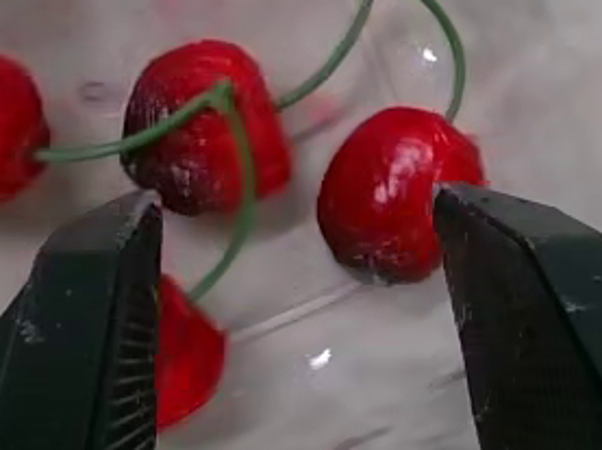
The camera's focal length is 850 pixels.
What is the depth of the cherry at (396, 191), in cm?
15.8
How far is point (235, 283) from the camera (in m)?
0.166
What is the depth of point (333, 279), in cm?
16.8
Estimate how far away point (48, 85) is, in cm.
16.8
